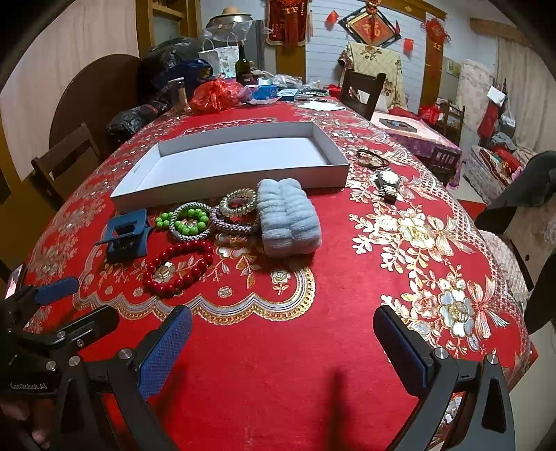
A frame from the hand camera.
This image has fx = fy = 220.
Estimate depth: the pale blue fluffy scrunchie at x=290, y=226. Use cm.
17 centimeters

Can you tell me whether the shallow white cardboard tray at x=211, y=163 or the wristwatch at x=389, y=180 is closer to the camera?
the wristwatch

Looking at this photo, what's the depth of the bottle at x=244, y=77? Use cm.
79 centimeters

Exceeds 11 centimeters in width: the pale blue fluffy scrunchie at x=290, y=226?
no

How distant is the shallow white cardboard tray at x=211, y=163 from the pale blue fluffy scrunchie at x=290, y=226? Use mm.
237 millimeters

